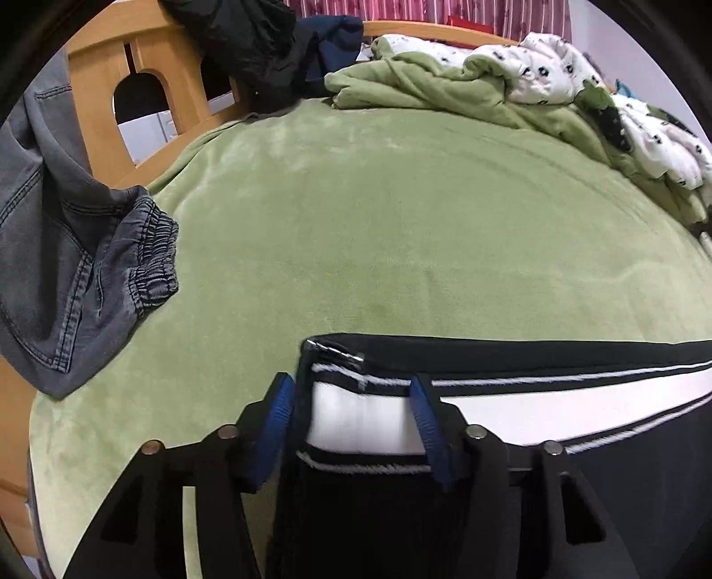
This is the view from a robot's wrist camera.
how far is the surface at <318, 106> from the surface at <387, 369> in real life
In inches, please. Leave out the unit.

27

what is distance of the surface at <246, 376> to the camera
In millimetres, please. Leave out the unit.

150

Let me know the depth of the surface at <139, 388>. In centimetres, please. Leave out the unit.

14

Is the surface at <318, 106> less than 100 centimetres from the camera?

Yes.

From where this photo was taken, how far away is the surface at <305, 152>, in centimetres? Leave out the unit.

34

